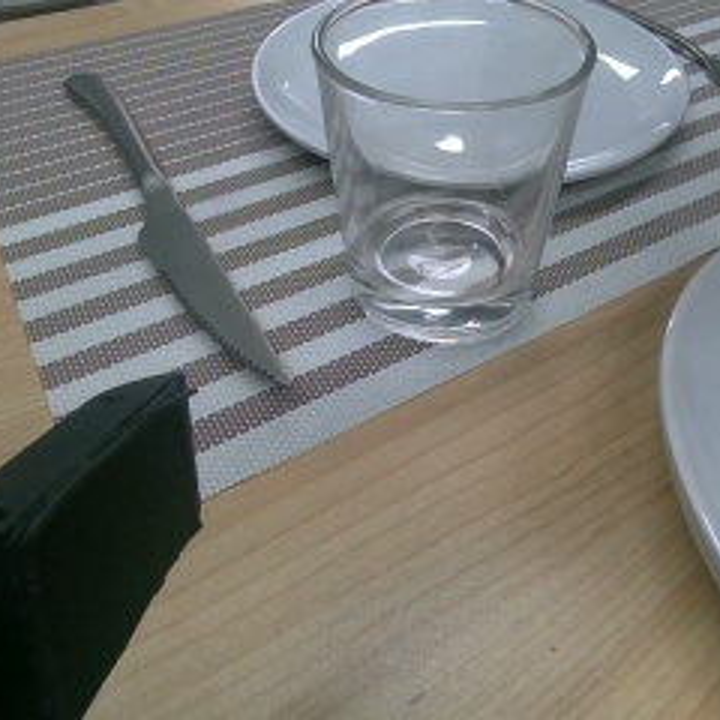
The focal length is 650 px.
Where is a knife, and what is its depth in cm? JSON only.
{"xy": [172, 244], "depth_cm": 23.3}
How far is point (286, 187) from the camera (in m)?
0.27
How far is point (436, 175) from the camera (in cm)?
16.3
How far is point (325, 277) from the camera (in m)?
0.23
